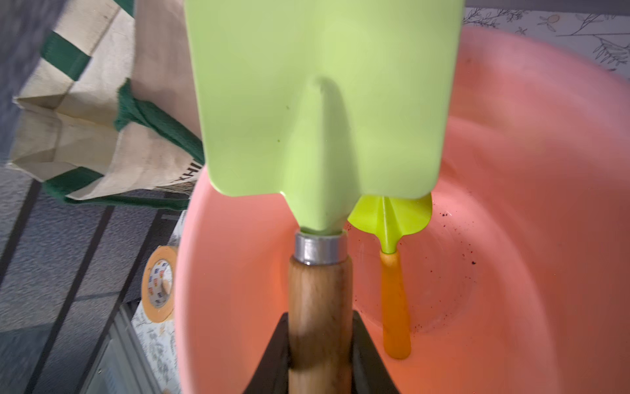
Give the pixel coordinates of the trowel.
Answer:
(320, 102)

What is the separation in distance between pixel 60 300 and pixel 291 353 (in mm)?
595

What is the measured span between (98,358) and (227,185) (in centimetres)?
73.6

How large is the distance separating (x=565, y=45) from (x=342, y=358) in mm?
329

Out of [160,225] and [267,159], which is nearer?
[267,159]

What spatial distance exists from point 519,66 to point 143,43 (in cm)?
21.7

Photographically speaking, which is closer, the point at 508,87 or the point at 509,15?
the point at 508,87

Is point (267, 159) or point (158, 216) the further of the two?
point (158, 216)

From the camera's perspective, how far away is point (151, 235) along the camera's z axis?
1.611ft

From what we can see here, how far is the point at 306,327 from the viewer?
68 millimetres

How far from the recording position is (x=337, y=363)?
69 millimetres

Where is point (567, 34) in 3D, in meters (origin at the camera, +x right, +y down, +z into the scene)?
(0.242, -0.149, 0.214)

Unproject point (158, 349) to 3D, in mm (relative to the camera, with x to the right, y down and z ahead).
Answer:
(-302, 265, 415)

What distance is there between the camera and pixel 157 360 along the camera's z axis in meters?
0.410

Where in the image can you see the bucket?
(529,171)

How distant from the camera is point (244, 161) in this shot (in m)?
0.070

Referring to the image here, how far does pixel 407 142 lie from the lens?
6.8cm

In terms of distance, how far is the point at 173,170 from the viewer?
0.703 ft

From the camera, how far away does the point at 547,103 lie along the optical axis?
0.284 feet
